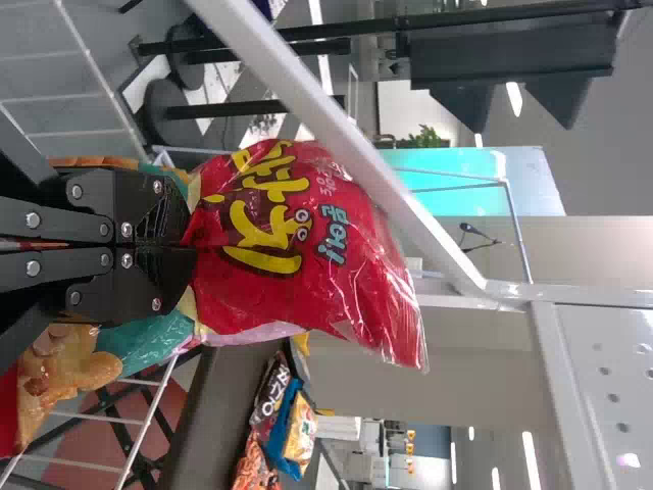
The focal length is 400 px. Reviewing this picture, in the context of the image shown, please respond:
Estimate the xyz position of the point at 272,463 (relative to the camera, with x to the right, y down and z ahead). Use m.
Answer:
(-0.168, 0.640, 1.153)

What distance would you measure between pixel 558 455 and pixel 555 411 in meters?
0.02

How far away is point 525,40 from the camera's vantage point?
1.45 metres

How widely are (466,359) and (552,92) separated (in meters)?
1.04

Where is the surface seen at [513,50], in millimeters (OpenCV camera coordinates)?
(669, -705, 1460)

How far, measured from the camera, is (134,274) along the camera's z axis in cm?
13.3

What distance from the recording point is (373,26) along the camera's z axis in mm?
1526

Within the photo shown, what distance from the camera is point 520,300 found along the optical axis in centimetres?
27.8

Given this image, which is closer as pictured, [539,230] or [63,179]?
[63,179]

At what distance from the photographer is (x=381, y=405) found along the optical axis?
184.8 centimetres

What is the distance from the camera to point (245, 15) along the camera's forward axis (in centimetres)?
16.9

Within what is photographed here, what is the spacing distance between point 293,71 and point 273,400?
1129mm

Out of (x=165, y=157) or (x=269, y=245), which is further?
(x=165, y=157)

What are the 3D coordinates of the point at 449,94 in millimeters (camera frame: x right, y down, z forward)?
(464, -582, 1569)

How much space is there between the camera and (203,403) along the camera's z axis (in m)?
0.88

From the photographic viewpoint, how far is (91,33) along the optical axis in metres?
1.50

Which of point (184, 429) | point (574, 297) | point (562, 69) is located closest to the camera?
point (574, 297)

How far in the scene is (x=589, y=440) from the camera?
0.21 metres

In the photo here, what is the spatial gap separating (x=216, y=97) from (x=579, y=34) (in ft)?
6.22

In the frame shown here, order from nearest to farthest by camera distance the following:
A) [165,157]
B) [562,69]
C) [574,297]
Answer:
[574,297] < [562,69] < [165,157]

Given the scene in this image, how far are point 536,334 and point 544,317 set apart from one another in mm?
13

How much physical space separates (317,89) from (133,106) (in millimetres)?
1829

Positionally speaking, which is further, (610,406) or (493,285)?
(493,285)
